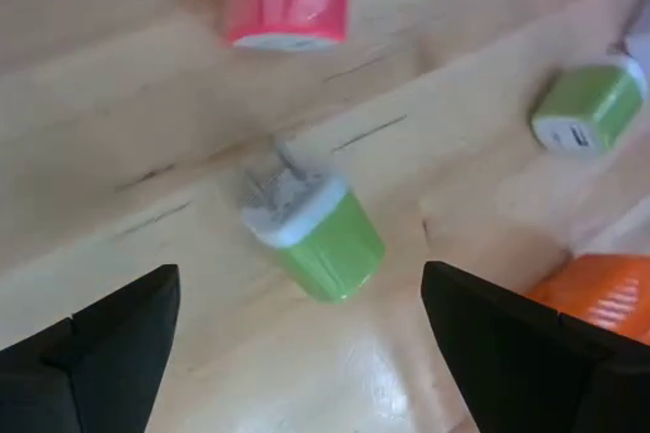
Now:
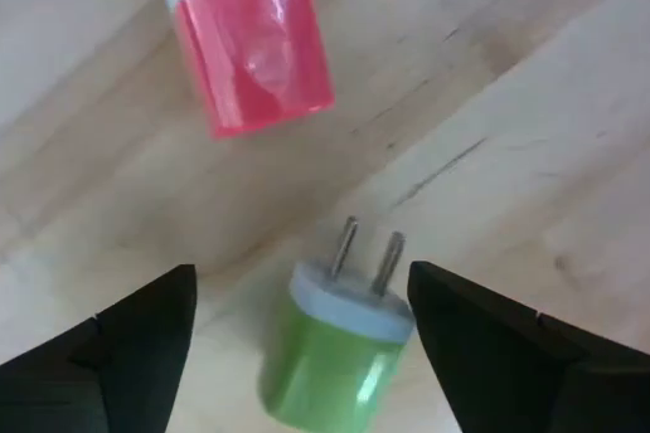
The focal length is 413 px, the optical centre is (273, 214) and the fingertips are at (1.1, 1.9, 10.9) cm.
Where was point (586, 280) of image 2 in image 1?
[437, 239]
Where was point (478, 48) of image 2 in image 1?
[414, 49]
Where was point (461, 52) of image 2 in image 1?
[404, 47]
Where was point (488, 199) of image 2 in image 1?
[394, 163]
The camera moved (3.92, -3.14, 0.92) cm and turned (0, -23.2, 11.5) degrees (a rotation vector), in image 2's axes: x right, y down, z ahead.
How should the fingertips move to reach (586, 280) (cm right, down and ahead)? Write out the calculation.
Match in image 1: (437, 239)
Lens distortion: small
Without the rotation = (437, 239) rotated by (0, 23.2, -11.5) degrees = (685, 183)
Disparity in x = 685 - 586 = 99 px
Pixels from centre = 685 - 273 = 412 px
Depth = (focal length * move right - pixels from centre * move ahead) / disparity = (413 * 3.92 - 412 * 0.92) / 99 = (1618.96 - 379.04) / 99 = 1239.92 / 99 = 12.5 cm
Right of the camera = (x - centre x) * depth / focal length = (586 - 273) * 12.5 / 413 = 9.5 cm
Down from the camera = (y - centre y) * depth / focal length = (280 - 214) * 12.5 / 413 = 2.0 cm
From the fingertips = (right, down, depth) - fingertips = (9.5, 2.0, 12.5) - (1.1, 1.9, 10.9) = (8.4, 0.1, 1.6) cm
Between the fingers? no
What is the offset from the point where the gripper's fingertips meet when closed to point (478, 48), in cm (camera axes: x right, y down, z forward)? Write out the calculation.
Match in image 1: (414, 49)
Lens distortion: small
Without the rotation = (414, 49) rotated by (0, 23.2, -11.5) degrees = (593, -42)
Disparity in x = 593 - 478 = 115 px
Pixels from centre = 593 - 273 = 320 px
Depth = (focal length * move right - pixels from centre * move ahead) / disparity = (413 * 3.92 - 320 * 0.92) / 115 = (1618.96 - 294.4) / 115 = 1324.56 / 115 = 11.5 cm
Right of the camera = (x - centre x) * depth / focal length = (478 - 273) * 11.5 / 413 = 5.7 cm
Down from the camera = (y - centre y) * depth / focal length = (48 - 214) * 11.5 / 413 = -4.6 cm
From the fingertips = (right, down, depth) - fingertips = (5.7, -4.6, 11.5) - (1.1, 1.9, 10.9) = (4.6, -6.5, 0.6) cm
Between the fingers? no
